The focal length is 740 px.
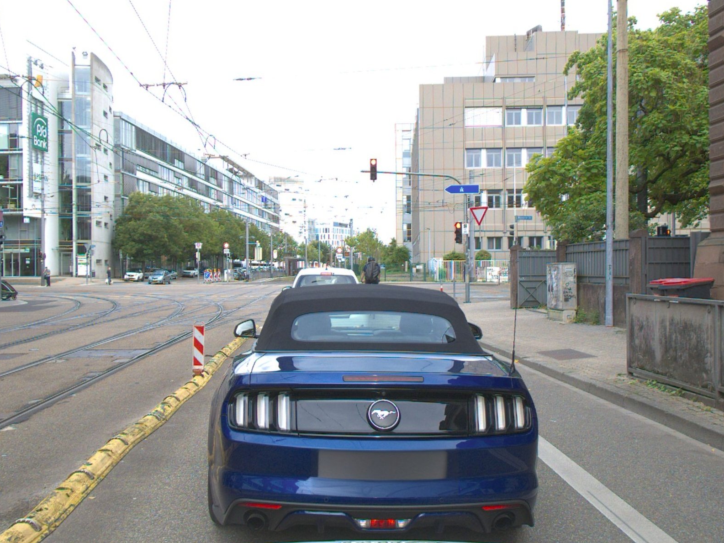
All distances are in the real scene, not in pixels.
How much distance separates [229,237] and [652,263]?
63826 millimetres

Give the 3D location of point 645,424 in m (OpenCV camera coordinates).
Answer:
(2.87, 1.47, 7.52)

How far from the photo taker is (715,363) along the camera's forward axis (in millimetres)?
7769

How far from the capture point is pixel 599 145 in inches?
1089

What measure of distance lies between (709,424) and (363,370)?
15.5 feet

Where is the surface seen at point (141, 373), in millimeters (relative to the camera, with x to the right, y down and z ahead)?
(-3157, 1400, 10540)

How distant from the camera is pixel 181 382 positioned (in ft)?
32.0

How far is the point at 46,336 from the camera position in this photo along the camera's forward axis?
16589 mm

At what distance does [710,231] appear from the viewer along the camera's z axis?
42.9ft

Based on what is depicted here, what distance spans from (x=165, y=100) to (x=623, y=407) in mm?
13177

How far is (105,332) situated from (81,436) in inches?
443

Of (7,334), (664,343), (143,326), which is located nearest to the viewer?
(664,343)

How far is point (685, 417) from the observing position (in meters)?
7.34

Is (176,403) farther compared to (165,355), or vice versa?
(165,355)

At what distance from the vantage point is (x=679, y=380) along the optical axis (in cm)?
846

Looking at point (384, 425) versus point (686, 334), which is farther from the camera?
point (686, 334)

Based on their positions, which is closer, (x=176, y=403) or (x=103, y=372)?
(x=176, y=403)

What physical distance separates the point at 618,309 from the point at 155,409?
11.3 meters

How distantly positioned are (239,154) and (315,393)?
22640 millimetres

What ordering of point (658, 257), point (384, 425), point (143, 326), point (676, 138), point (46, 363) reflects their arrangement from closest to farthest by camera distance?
1. point (384, 425)
2. point (46, 363)
3. point (658, 257)
4. point (143, 326)
5. point (676, 138)

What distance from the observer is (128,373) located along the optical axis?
419 inches

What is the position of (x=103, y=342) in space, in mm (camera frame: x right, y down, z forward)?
(-5418, 1414, 15347)

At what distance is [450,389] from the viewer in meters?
3.57
